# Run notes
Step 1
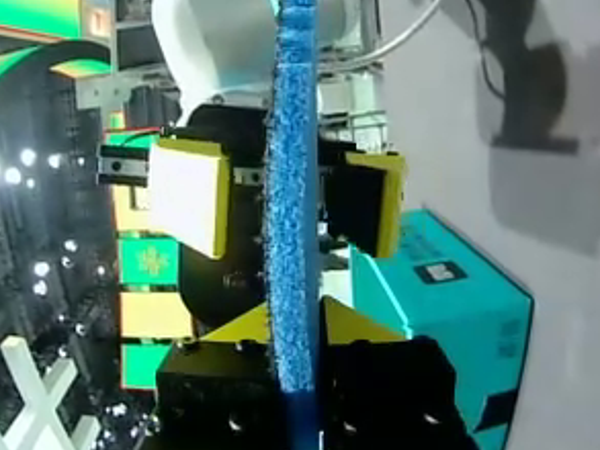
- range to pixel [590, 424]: 31 cm
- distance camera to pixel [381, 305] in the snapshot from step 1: 80 cm
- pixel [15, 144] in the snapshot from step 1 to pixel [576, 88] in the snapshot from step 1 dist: 580 cm
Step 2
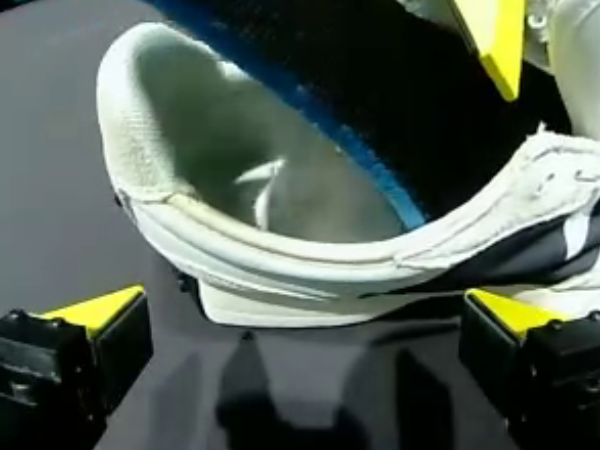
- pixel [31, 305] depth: 21 cm
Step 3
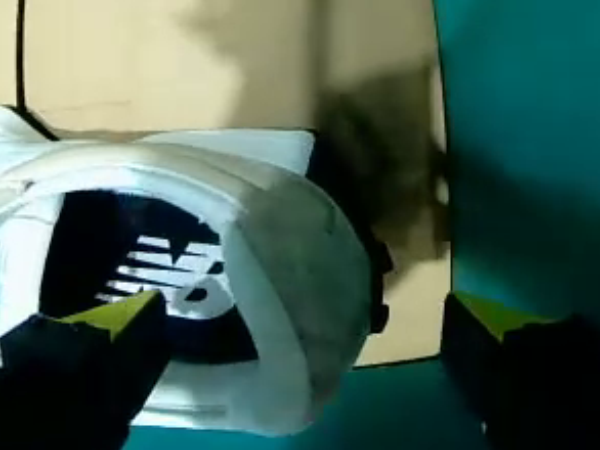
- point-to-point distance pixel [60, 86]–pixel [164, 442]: 17 cm
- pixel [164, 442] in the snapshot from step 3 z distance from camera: 16 cm
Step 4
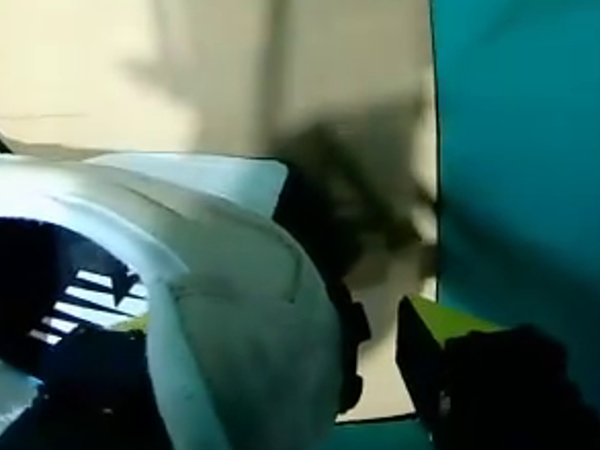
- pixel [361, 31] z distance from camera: 16 cm
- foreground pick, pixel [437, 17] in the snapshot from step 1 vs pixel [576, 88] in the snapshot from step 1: Pixel [576, 88] in the snapshot from step 1
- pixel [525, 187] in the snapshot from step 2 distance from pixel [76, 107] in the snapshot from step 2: 28 cm
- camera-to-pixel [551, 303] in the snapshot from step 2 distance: 15 cm
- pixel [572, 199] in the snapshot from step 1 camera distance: 33 cm
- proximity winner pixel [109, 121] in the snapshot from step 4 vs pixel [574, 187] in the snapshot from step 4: Pixel [574, 187] in the snapshot from step 4
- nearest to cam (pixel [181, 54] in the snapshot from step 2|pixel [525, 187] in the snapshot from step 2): Pixel [525, 187] in the snapshot from step 2
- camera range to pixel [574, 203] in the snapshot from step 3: 9 cm
